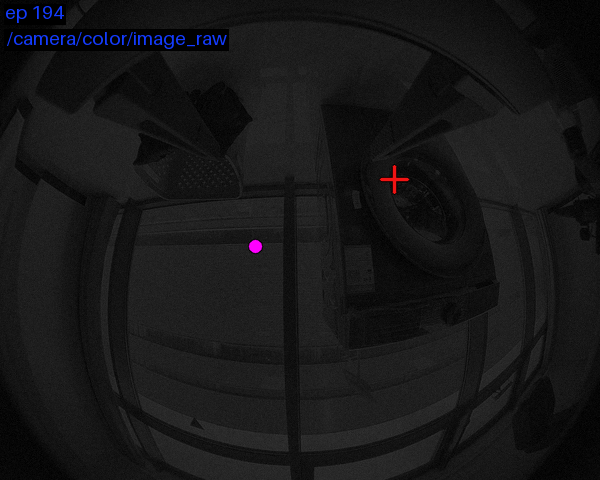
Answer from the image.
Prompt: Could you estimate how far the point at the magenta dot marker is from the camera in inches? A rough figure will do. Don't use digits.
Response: forty-two inches

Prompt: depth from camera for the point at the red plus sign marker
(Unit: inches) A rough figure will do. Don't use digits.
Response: twenty inches

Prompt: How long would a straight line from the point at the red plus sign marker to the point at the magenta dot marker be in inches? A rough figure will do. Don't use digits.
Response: thirty-five inches

